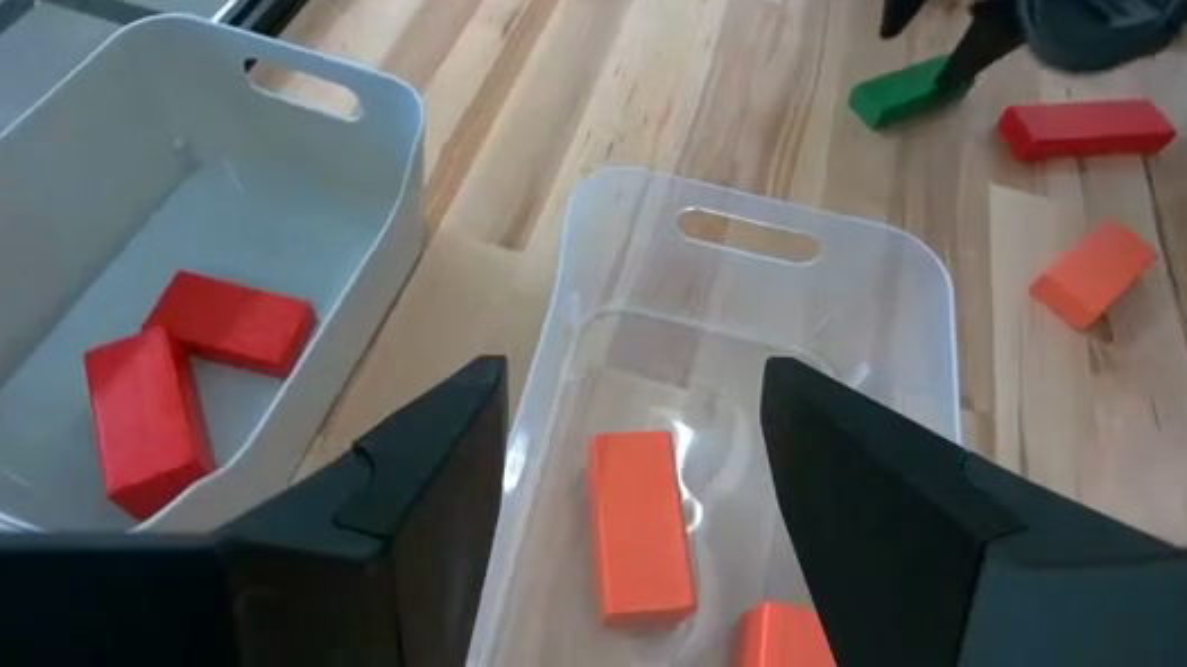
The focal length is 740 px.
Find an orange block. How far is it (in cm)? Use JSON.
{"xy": [638, 530], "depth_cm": 24.6}
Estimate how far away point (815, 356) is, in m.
0.325
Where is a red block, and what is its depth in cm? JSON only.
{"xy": [243, 326], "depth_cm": 29.4}
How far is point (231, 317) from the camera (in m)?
0.295
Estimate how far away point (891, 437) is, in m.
0.079
